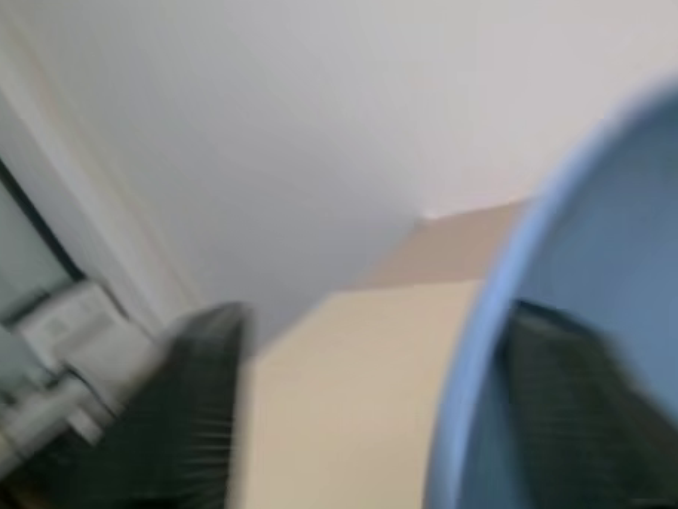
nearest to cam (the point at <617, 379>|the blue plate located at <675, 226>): point at <617, 379>
